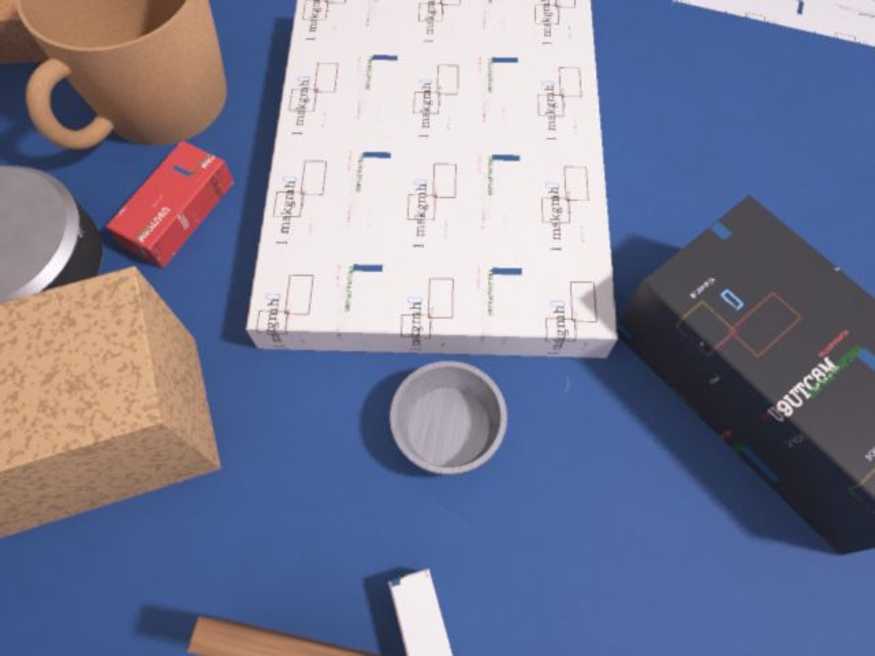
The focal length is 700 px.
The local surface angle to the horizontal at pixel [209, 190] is 89°.
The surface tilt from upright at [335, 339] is 0°.
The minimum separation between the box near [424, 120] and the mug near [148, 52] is 0.037 m.
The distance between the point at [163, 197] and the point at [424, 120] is 0.141 m.
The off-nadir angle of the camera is 24°.
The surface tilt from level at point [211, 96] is 82°.
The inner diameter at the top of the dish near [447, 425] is 0.046 m.
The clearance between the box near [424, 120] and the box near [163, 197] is 0.027 m.
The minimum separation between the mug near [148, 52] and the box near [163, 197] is 0.015 m.
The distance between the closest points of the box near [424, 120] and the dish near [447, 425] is 0.012 m.
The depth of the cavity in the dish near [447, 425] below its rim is 0.017 m.
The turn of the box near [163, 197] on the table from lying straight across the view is 60°.
